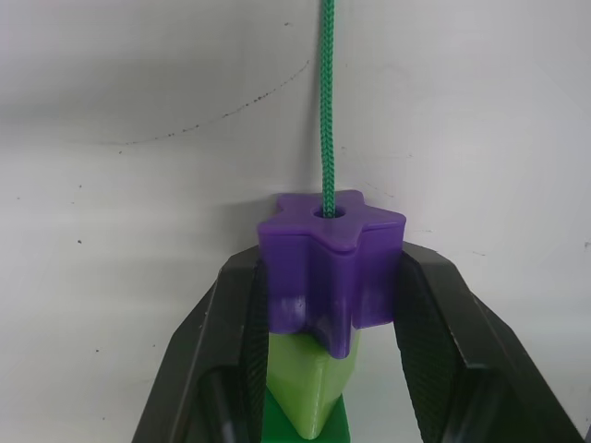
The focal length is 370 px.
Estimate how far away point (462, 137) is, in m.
0.095
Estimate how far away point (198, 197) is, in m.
0.101
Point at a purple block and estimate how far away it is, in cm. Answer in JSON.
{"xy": [331, 267], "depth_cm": 7.6}
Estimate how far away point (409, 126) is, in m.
0.094
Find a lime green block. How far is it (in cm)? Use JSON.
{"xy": [307, 380], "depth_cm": 9.6}
